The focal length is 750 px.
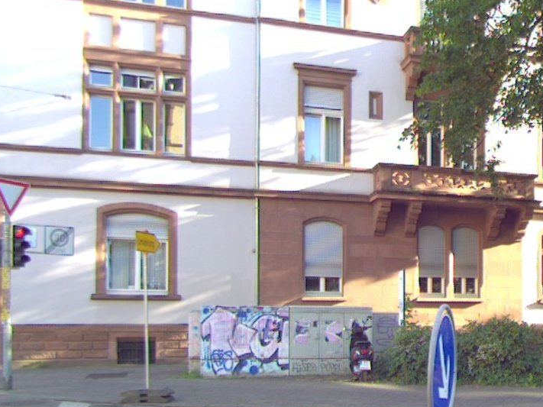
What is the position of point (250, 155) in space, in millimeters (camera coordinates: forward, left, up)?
(23092, 536, 1315)

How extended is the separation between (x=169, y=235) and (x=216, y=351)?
539 centimetres

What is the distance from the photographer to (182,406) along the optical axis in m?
13.1

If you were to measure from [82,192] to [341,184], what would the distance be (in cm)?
711

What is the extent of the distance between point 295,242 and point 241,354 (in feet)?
18.1

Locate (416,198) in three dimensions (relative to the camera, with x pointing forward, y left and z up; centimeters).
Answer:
(2242, -429, 22)

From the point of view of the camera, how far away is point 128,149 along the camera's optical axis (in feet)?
74.4

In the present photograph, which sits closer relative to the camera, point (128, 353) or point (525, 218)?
point (128, 353)

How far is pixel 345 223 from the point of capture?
23057 mm

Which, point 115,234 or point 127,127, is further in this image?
point 127,127

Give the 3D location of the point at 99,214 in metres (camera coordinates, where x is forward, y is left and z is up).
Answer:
(22.39, 4.53, -0.38)

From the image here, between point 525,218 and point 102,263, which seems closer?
point 102,263

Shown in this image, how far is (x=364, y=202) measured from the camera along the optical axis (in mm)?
23151

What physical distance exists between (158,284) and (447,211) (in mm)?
8884

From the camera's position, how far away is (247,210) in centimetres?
2287

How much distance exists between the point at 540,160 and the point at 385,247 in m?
8.67

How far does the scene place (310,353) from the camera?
1807cm

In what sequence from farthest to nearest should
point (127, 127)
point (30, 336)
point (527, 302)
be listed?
point (127, 127) → point (527, 302) → point (30, 336)

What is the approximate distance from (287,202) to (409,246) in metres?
3.94

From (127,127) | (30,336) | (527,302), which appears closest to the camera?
(30,336)

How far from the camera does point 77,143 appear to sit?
2257 cm

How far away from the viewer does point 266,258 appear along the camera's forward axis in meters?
22.6

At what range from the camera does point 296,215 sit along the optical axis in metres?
22.9
